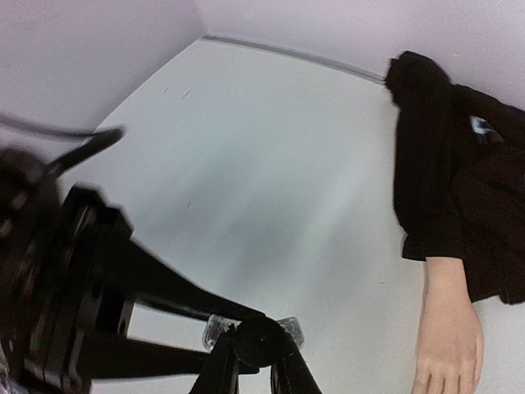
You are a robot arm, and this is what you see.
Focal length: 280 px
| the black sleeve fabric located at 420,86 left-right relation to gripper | right |
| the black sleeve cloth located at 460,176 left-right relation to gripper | right |
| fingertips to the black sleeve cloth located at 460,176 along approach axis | 21.3 centimeters |
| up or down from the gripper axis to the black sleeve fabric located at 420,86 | up |
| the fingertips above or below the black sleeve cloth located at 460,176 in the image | below |
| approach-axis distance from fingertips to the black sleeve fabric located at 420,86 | 32.9 centimeters |
